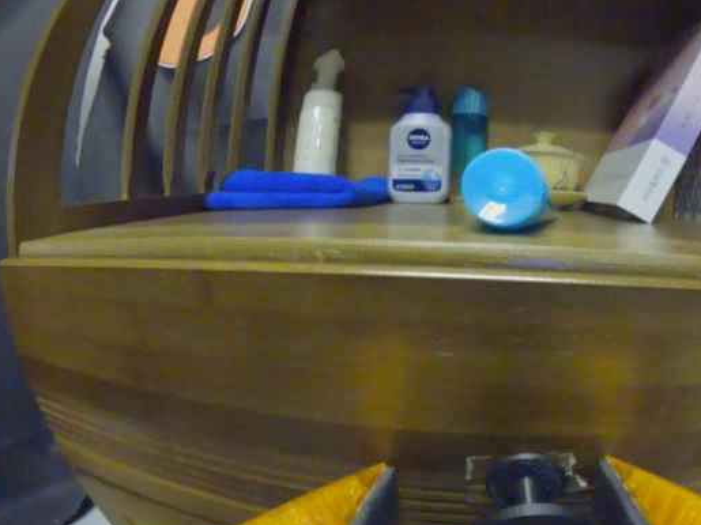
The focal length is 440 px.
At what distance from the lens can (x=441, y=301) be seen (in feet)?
0.385

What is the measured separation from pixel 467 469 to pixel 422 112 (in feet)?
1.271

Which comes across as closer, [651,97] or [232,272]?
[232,272]

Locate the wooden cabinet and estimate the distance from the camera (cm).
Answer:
(500, 359), 11.5 cm

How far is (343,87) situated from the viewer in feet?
1.572

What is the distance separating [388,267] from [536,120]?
1.289 ft

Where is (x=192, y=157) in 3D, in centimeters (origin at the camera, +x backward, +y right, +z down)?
(-36.2, -14.8, -10.6)

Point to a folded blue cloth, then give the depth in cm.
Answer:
[287,184], 36.3 cm

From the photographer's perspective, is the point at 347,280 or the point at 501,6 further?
the point at 501,6

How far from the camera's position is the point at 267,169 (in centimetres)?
49.7

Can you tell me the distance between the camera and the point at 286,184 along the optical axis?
364mm

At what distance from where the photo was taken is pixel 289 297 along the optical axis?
13.1 cm

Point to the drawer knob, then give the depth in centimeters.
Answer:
[531,516], 8.5 centimeters

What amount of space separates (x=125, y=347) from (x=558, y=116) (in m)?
0.457

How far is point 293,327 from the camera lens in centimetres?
13.3

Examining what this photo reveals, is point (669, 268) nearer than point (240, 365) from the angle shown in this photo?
Yes

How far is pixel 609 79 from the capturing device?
1.263 ft

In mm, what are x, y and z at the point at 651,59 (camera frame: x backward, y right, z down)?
(-362, 312, -286)

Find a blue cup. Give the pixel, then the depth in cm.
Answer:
(504, 189), 14.3 cm

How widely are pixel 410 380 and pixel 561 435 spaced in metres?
0.052

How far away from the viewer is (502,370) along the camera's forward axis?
0.380ft
